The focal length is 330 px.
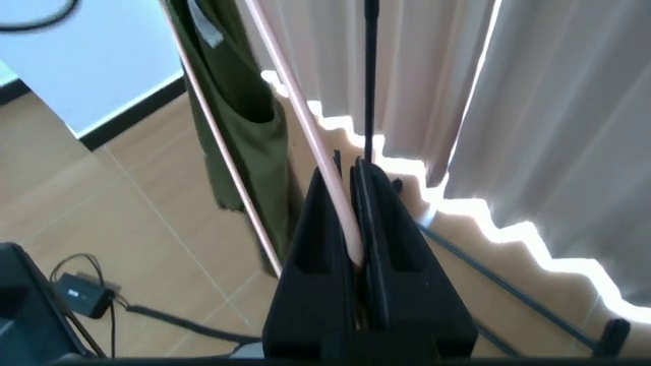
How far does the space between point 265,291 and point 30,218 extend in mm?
1113

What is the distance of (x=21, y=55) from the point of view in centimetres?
130.0

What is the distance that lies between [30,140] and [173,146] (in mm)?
819

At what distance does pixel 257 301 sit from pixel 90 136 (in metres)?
1.20

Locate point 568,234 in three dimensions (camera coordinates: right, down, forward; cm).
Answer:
(65.7, 13.5, 86.9)

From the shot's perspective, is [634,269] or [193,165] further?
[193,165]

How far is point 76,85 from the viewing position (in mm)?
1481

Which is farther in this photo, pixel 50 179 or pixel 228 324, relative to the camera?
pixel 50 179

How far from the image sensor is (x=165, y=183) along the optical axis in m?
1.38

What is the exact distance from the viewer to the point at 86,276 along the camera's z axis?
1.20 meters

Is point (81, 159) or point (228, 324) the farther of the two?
point (81, 159)

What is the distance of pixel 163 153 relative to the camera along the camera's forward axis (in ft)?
4.81

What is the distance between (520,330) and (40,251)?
5.620 feet

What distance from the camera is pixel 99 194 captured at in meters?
1.40

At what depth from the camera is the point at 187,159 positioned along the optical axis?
142.6 centimetres

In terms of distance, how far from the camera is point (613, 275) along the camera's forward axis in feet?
2.78

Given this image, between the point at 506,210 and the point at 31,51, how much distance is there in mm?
1853

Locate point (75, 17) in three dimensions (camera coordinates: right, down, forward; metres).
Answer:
(-1.007, -0.681, 1.338)

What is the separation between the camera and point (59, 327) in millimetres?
381

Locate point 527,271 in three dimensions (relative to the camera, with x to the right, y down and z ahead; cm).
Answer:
(61.9, 26.6, 98.4)

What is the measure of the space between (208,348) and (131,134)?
1083 millimetres
